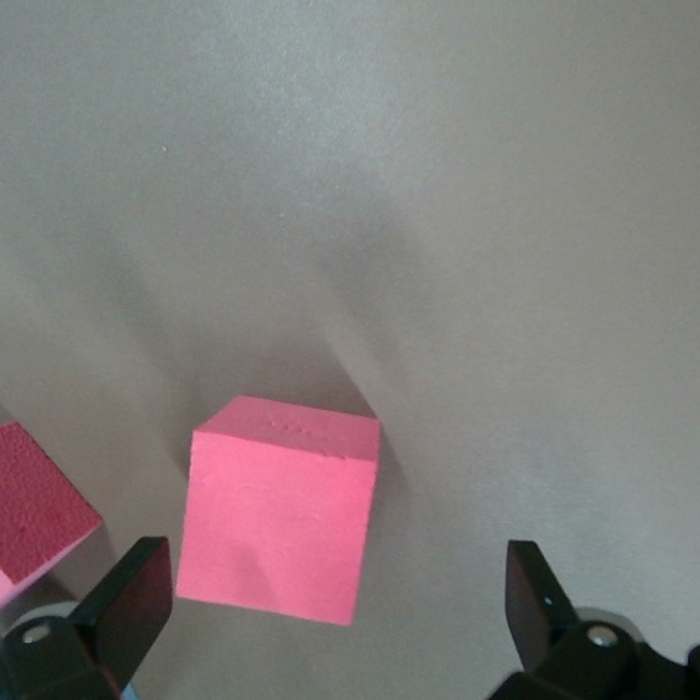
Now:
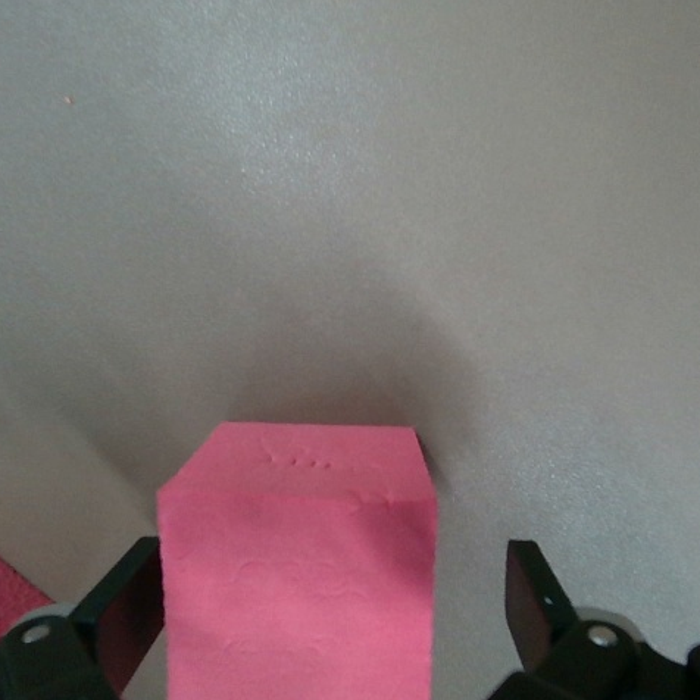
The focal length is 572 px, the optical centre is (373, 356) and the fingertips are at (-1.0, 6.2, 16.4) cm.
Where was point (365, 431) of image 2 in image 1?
[342, 417]
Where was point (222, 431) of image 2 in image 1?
[240, 401]
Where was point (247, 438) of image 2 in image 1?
[257, 408]
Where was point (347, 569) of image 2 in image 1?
[310, 501]
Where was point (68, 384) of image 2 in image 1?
[131, 351]
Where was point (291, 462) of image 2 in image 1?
[285, 427]
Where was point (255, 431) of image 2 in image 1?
[263, 404]
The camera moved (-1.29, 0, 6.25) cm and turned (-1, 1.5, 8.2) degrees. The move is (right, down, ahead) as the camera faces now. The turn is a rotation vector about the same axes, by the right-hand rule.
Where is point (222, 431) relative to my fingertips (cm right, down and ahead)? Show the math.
Same point in image 1: (240, 401)
Lens distortion: small
Corrected for the turn = (240, 401) rotated by (1, -1.5, -8.2) degrees = (232, 411)
Disparity in y = 411 - 431 = -20 px
Pixels from centre = 411 - 356 = 55 px
Depth = (focal length × move down - pixels from centre × move ahead) / disparity = (572 × 0 - 55 × 6.25) / (-20) = (0 - 343.75) / (-20) = -343.75 / (-20) = 17.2 cm
Right of the camera = (x - centre x) × depth / focal length = (222 - 373) × 17.2 / 572 = -4.5 cm
Down from the camera = (y - centre y) × depth / focal length = (431 - 356) × 17.2 / 572 = 2.3 cm
Offset = (right, down, depth) - fingertips = (-4.5, 2.3, 17.2) - (-1.0, 6.2, 16.4) = (-3.5, -3.9, 0.8) cm
Would closing now pinch that exact spot? no
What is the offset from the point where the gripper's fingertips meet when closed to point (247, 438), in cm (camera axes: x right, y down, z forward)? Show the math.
Same point in image 1: (257, 408)
Lens distortion: small
Corrected for the turn = (257, 408) rotated by (1, -1.5, -8.2) degrees = (250, 415)
Disparity in y = 415 - 438 = -23 px
Pixels from centre = 415 - 356 = 59 px
Depth = (focal length × move down - pixels from centre × move ahead) / disparity = (572 × 0 - 59 × 6.25) / (-23) = (0 - 368.75) / (-23) = -368.75 / (-23) = 16.0 cm
Right of the camera = (x - centre x) × depth / focal length = (247 - 373) × 16.0 / 572 = -3.5 cm
Down from the camera = (y - centre y) × depth / focal length = (438 - 356) × 16.0 / 572 = 2.3 cm
Offset = (right, down, depth) - fingertips = (-3.5, 2.3, 16.0) - (-1.0, 6.2, 16.4) = (-2.5, -3.9, -0.4) cm
Would closing now pinch that exact spot? no
